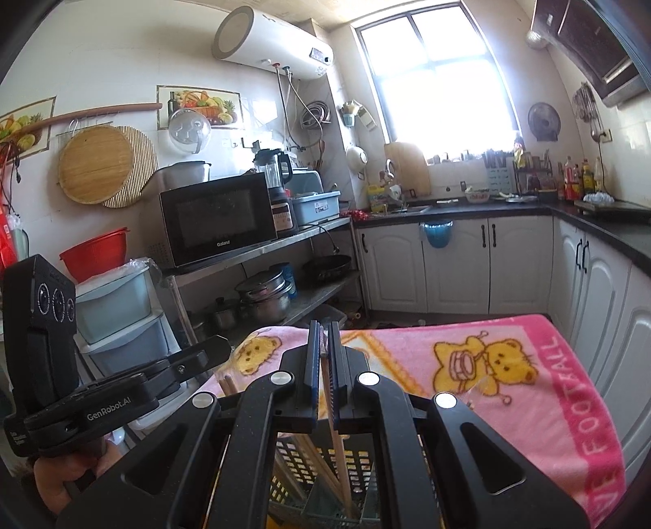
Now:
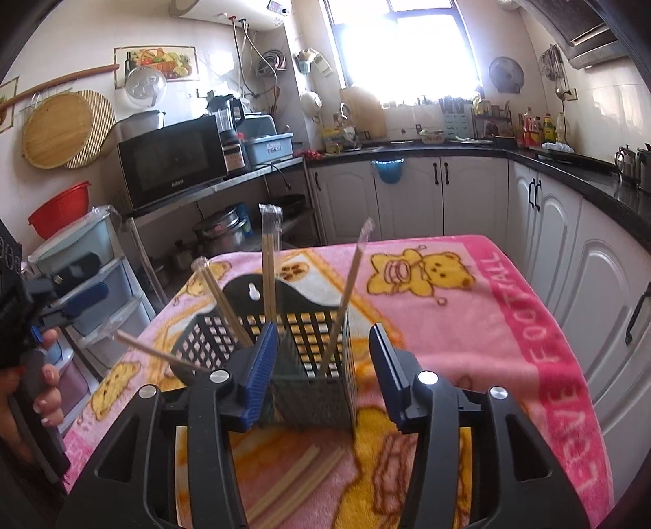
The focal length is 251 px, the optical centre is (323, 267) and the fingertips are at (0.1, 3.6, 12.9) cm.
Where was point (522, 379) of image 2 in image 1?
[574, 475]
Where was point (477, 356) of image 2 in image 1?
[538, 458]
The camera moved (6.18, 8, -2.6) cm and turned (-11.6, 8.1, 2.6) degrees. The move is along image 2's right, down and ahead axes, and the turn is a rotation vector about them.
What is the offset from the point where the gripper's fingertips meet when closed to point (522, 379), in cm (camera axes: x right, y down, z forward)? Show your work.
Match in image 1: (574, 475)
Lens distortion: too large to triangulate
Estimated depth ~ 19.9 cm
Right of the camera ~ 23.3 cm
Down from the camera ~ 13.0 cm
Offset = (right, down, depth) - fingertips = (23.3, 13.0, 19.9) - (0.1, 3.6, 12.9) = (23.2, 9.4, 7.0) cm
Is that point where the fingertips would close? no
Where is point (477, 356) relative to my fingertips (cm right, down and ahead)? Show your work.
Match in image 1: (538, 458)
Lens distortion: too large to triangulate
Estimated depth ~ 25.6 cm
Right of the camera ~ 19.5 cm
Down from the camera ~ 11.2 cm
Offset = (right, down, depth) - fingertips = (19.5, 11.2, 25.6) - (0.1, 3.6, 12.9) = (19.4, 7.6, 12.7) cm
Is that point where the fingertips would close? no
